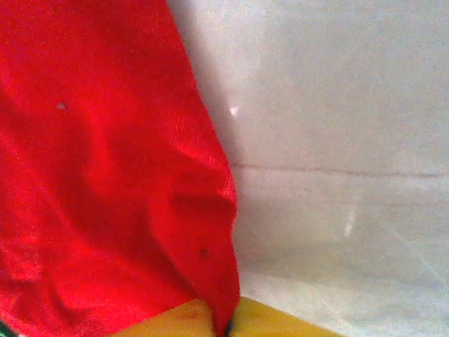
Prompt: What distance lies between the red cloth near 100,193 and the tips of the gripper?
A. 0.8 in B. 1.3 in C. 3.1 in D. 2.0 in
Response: D

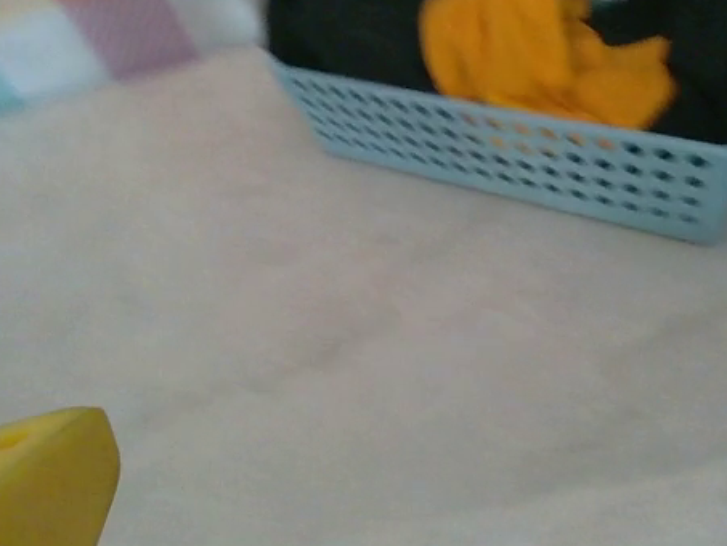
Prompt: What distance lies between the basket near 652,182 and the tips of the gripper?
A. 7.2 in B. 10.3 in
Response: B

